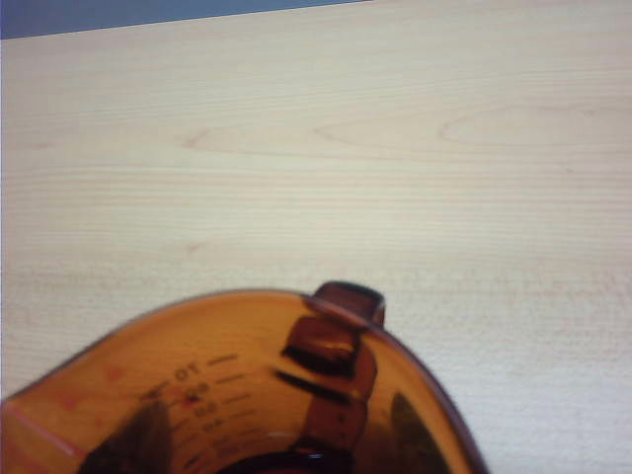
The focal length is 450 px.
camera range to pixel (127, 16): 40.0 cm
depth reading for pixel (477, 29): 29.1 cm
point-to-point distance pixel (127, 16)–pixel (186, 256): 32.7 cm
pixel (480, 48)–pixel (81, 349) distance: 25.9 cm
